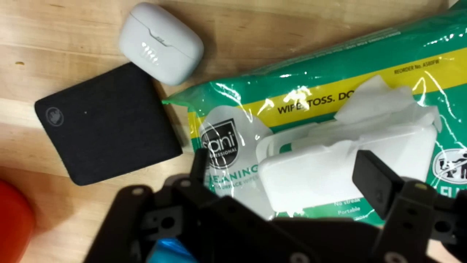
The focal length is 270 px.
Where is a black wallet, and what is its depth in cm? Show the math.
Location: (104, 119)
Edge pixels: (88, 80), (126, 173)
Apparent size = √((126 - 88)² + (173 - 80)²) = 100 px
Actual size ≈ 9.0 cm
Depth = focal length · actual size / apparent size = 270 · 9.0 / 100 = 24.3 cm
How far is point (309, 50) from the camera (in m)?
0.219
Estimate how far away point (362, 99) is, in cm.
17.2
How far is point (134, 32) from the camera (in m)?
0.199
